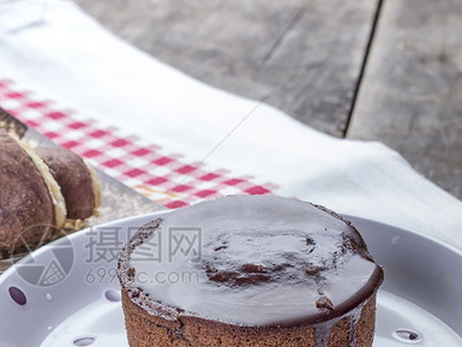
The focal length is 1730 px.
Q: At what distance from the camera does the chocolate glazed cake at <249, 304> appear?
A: Maybe 54.7 centimeters.
